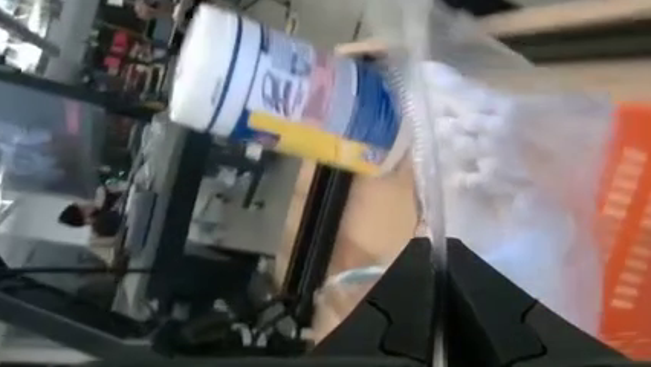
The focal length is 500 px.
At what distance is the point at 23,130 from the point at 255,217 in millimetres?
2853

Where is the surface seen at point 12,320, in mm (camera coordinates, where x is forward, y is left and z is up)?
(533, 305, -135)

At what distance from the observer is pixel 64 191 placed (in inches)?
44.84

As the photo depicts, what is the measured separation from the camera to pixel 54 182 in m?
1.095

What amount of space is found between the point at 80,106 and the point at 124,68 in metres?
4.469

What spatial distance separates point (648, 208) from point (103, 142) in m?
0.851

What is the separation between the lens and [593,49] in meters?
0.279

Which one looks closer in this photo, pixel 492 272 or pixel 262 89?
pixel 492 272

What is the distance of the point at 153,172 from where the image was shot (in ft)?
3.504

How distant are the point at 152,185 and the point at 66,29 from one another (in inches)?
176.91

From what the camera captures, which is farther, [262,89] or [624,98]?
[262,89]

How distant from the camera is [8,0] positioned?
15.086ft

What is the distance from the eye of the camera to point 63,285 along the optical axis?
591mm

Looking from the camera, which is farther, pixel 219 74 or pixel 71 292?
pixel 71 292

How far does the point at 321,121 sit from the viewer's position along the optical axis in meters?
0.441

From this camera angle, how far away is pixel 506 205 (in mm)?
124

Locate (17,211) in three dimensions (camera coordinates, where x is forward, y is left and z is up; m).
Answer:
(4.679, 2.653, -0.242)

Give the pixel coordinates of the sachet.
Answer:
[488, 158]
